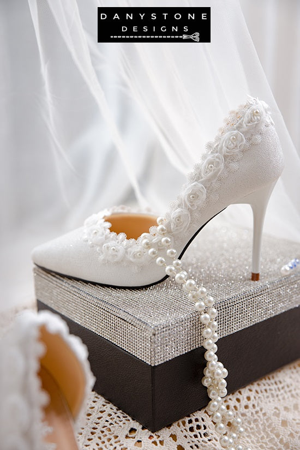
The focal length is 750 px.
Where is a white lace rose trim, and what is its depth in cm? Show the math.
Position in the image: (191, 193)
Endpoints: (101, 261), (269, 113)
Span in the image = sqrt((269 - 101)^2 + (261 - 113)^2) = 224 px
Actual span: about 18.4 cm
Depth = focal length * actual span / span in the image = 750 * 18.4 / 224 = 61.6 cm
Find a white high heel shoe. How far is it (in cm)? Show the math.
Position in the image: (196, 204)
Endpoints: (71, 276), (279, 145)
Span in the image = sqrt((279 - 71)^2 + (276 - 145)^2) = 246 px
Actual span: about 20.5 cm
Depth = focal length * actual span / span in the image = 750 * 20.5 / 246 = 62.5 cm
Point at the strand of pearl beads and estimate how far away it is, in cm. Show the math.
Position in the image: (210, 338)
Endpoints: (161, 217), (238, 449)
Span in the image = sqrt((238 - 161)^2 + (449 - 217)^2) = 244 px
Actual span: about 19.7 cm
Depth = focal length * actual span / span in the image = 750 * 19.7 / 244 = 60.6 cm
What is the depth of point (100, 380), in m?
0.640
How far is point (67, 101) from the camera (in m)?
0.726
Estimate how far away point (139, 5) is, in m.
0.664
